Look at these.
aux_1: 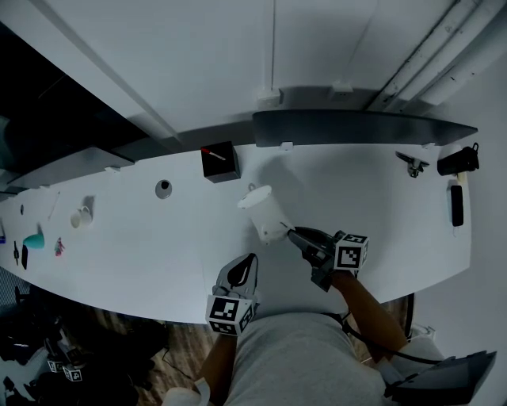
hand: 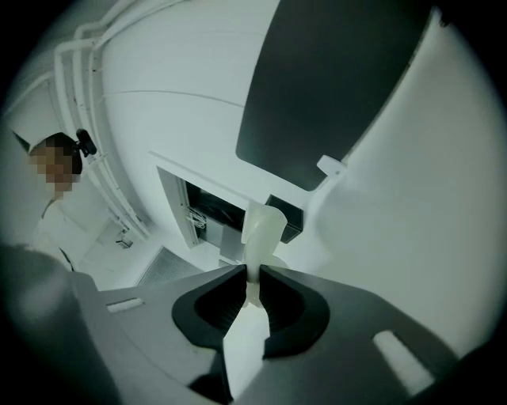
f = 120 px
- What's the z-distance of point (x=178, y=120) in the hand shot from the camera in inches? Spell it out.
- twenty inches
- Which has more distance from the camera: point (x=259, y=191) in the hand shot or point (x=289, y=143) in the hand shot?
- point (x=259, y=191) in the hand shot
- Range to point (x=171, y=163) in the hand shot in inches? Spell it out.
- twenty-nine inches
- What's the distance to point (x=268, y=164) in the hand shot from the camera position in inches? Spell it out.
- eleven inches
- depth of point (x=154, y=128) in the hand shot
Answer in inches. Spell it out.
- twenty-three inches
